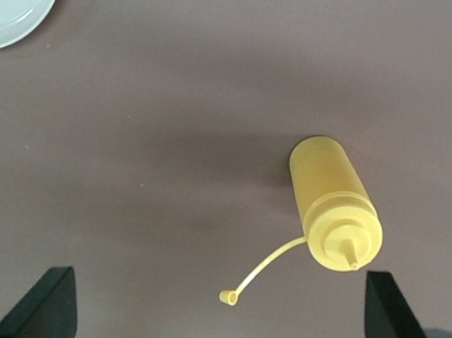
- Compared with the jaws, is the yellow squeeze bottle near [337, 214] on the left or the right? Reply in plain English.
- The yellow squeeze bottle near [337, 214] is positioned to the gripper's right.
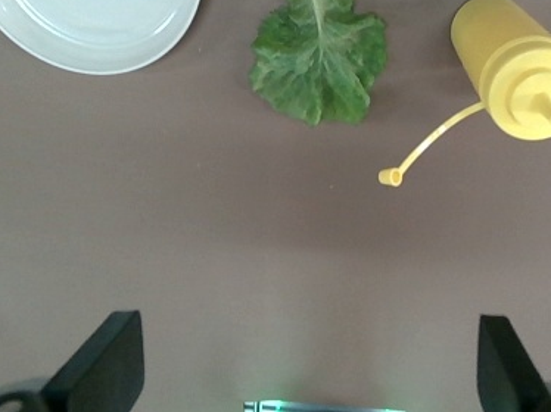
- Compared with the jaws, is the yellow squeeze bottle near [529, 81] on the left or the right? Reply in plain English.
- The yellow squeeze bottle near [529, 81] is positioned to the gripper's right.
